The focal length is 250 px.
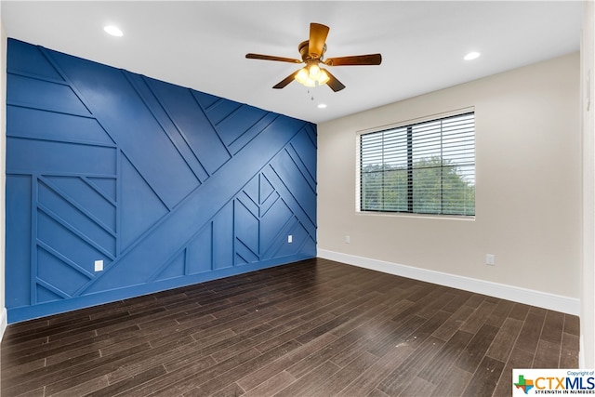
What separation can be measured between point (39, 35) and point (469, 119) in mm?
4720

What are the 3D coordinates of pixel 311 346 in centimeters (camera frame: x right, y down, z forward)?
(11, 118, 203)

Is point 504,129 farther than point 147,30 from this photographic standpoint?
Yes

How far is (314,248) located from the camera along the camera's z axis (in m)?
5.14

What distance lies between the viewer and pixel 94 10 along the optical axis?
79.1 inches

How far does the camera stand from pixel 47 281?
8.21 feet

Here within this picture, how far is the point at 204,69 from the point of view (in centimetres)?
292

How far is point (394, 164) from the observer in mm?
4137

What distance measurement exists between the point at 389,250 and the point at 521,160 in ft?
6.64

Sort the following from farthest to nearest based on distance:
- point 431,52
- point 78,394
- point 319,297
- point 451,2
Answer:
point 319,297
point 431,52
point 451,2
point 78,394

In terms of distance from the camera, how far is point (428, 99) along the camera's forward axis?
11.9ft

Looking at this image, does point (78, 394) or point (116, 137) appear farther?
point (116, 137)

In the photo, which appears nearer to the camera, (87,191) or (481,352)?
(481,352)

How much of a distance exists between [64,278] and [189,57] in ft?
8.56

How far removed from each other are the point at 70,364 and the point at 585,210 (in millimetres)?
3541

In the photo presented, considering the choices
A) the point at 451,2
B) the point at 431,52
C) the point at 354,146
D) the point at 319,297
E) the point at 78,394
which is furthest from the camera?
the point at 354,146

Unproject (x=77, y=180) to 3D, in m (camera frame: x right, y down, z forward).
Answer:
(-2.30, -0.18, 2.66)

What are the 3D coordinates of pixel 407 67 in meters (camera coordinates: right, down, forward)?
(1.23, -1.47, 2.85)

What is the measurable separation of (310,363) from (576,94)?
11.8 ft

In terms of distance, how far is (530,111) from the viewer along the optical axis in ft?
9.23

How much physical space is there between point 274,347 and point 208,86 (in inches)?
124

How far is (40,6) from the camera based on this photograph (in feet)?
6.47

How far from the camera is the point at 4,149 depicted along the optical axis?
2270mm
